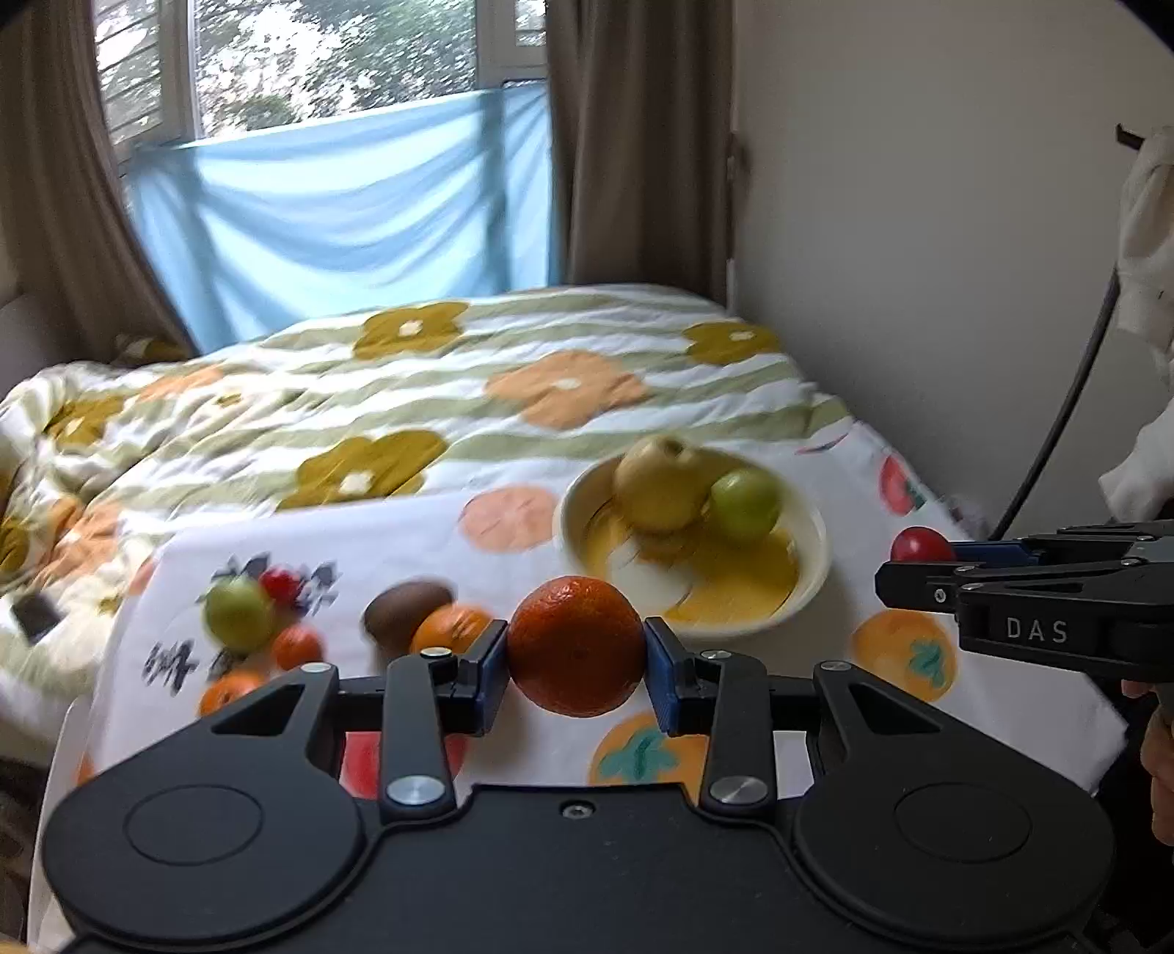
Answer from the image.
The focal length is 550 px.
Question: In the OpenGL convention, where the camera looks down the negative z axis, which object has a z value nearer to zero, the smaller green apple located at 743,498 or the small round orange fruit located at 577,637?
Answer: The small round orange fruit

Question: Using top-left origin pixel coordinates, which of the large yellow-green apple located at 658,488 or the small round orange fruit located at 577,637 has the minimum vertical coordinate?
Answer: The large yellow-green apple

